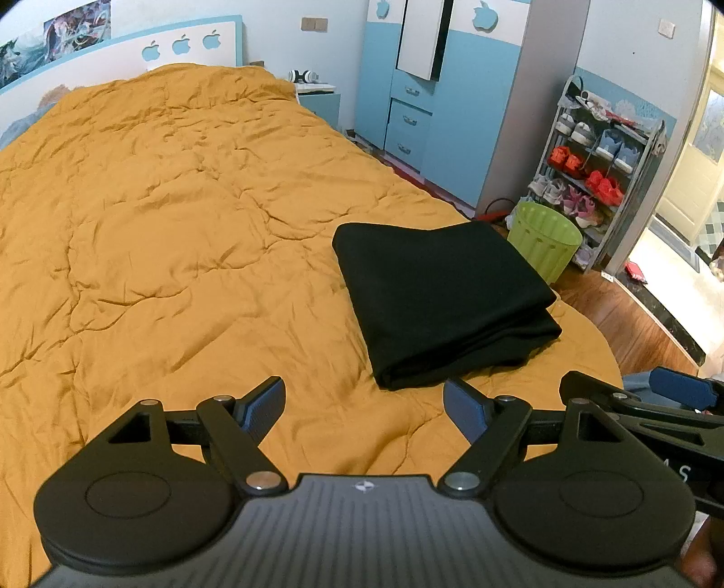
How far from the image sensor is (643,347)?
1.16 m

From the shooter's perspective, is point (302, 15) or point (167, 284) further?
point (302, 15)

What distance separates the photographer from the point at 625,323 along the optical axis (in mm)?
1258

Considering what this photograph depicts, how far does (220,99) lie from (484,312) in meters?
1.29

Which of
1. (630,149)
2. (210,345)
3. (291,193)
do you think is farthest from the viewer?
(630,149)

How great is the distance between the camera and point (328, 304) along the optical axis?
1.098 ft

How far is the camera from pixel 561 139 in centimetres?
129.2

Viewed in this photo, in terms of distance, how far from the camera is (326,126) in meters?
0.93

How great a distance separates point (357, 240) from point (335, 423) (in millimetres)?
199

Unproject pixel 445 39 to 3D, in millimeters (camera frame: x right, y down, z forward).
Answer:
(402, -1252, 1212)

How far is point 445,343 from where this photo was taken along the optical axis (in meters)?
0.27

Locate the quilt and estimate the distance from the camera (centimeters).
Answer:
[172, 235], 42.5 centimeters

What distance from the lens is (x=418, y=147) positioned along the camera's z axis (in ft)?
5.78

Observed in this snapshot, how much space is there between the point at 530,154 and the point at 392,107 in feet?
2.83

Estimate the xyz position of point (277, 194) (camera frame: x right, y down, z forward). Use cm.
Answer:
(-13.7, -17.8, 52.4)

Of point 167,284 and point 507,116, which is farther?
point 507,116

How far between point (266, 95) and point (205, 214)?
965 millimetres

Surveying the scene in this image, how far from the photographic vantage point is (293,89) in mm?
1197
